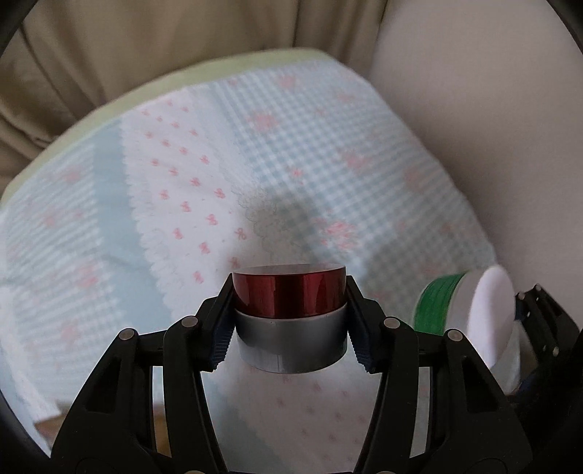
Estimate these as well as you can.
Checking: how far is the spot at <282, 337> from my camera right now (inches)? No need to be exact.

3 inches

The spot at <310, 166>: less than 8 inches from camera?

No

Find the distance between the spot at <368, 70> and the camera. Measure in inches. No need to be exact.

20 inches

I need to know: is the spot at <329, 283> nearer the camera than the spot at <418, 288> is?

Yes

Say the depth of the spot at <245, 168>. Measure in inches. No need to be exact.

11 inches

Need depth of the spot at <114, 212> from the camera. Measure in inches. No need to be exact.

10 inches

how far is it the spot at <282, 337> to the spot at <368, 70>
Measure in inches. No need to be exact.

28 inches

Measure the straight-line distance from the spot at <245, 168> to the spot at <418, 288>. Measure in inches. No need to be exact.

11 inches

